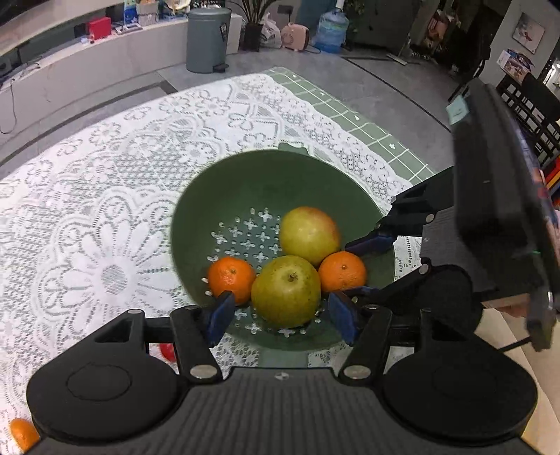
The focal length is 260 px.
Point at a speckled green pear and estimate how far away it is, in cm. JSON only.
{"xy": [285, 291], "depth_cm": 20.4}
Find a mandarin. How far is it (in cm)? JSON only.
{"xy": [231, 278], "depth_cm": 22.8}
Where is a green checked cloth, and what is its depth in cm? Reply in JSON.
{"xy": [364, 132], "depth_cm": 47.8}
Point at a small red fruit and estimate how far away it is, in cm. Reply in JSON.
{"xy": [168, 352], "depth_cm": 19.6}
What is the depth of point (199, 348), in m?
0.07
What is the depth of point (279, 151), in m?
0.27
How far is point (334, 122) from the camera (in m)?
0.47
